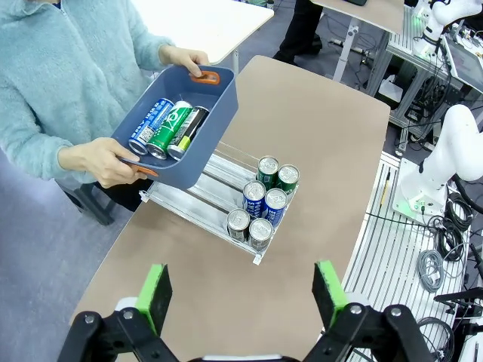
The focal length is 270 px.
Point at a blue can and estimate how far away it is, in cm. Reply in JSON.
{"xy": [275, 197], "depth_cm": 60.3}
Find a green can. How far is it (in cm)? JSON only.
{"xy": [158, 143], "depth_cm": 53.5}
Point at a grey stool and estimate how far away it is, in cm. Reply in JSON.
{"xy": [79, 192], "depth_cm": 131.5}
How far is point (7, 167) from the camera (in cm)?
183.0
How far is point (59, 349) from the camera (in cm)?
120.6
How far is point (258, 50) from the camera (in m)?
2.51
